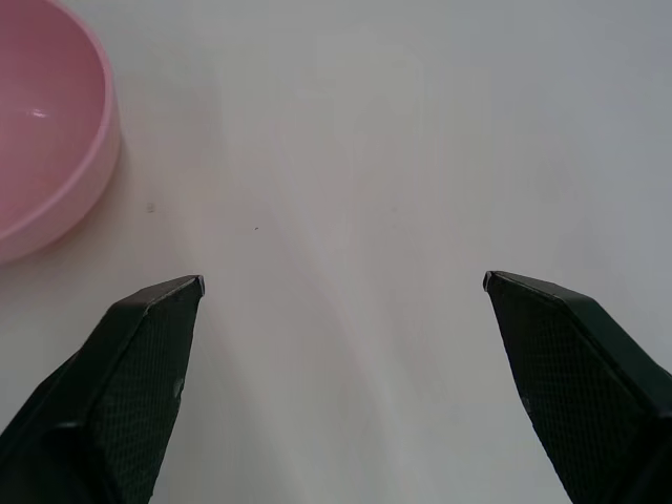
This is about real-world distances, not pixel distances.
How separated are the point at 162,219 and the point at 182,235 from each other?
0.014m

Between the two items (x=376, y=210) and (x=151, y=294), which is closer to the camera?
(x=151, y=294)

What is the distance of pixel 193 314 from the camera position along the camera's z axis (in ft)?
0.318

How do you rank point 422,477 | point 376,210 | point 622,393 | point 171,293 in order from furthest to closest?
point 376,210
point 422,477
point 171,293
point 622,393

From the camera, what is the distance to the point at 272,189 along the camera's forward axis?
238 mm

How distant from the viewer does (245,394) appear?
20.0 centimetres

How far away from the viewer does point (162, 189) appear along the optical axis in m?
0.228

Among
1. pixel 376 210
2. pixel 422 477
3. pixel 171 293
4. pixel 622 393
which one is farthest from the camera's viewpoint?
pixel 376 210

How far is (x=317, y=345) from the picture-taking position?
212 millimetres

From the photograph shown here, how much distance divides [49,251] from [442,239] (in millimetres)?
210

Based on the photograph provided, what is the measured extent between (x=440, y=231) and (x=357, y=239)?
0.050m

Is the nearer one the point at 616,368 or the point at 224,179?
the point at 616,368

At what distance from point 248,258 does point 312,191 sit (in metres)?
0.055

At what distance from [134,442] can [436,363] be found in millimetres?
175

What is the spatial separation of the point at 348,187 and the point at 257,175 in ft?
0.174

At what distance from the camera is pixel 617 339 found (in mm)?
65

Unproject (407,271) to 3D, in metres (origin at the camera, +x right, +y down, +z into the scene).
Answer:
(0.043, 0.011, 0.232)

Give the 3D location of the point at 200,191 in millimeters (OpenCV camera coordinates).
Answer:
(-73, -33, 231)

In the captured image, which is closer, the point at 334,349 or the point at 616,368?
the point at 616,368

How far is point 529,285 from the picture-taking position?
85 mm

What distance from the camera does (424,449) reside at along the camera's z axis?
7.84 inches

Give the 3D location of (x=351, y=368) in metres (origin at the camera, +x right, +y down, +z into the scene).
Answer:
(0.011, 0.059, 0.210)

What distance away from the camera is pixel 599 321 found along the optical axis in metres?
0.069
